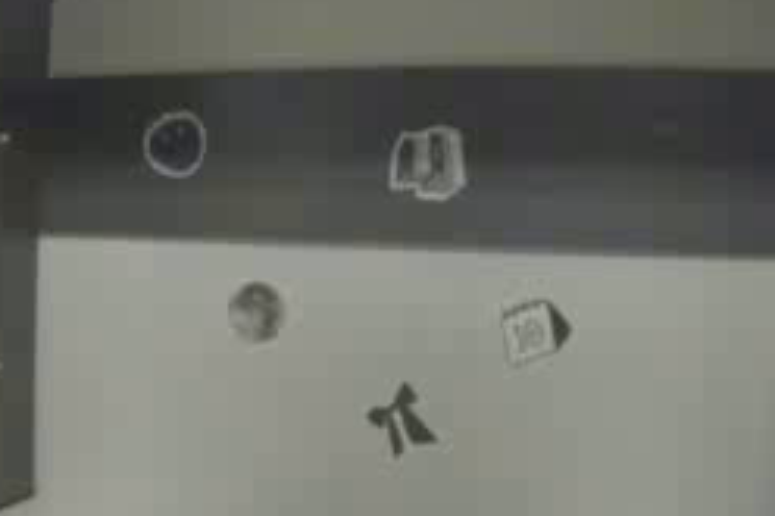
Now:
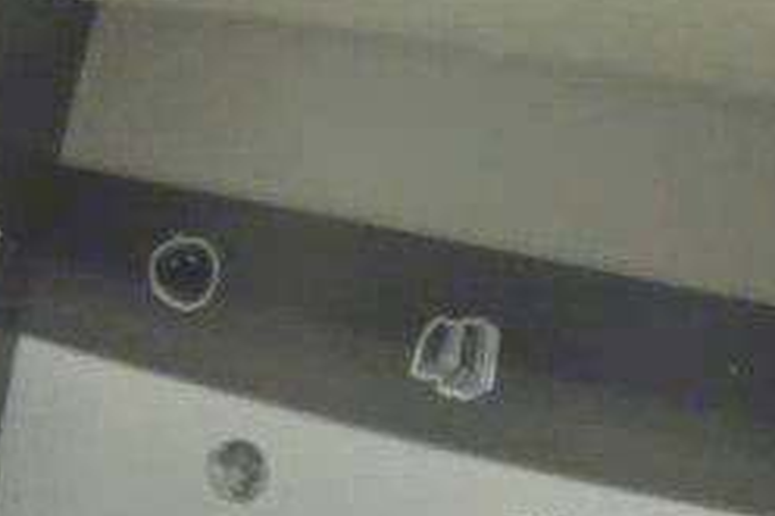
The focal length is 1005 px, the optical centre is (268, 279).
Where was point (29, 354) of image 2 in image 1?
[50, 249]
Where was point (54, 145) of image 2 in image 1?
[43, 62]
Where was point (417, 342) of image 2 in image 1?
[390, 158]
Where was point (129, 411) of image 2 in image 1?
[149, 279]
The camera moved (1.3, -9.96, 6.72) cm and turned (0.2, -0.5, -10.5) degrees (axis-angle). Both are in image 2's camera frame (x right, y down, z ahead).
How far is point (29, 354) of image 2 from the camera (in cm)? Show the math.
Same point in image 1: (50, 249)
Lens distortion: too large to triangulate
Estimated depth ≈ 60.7 cm
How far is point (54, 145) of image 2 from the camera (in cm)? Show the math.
Same point in image 1: (43, 62)
Lens distortion: too large to triangulate
Estimated depth ≈ 59.6 cm
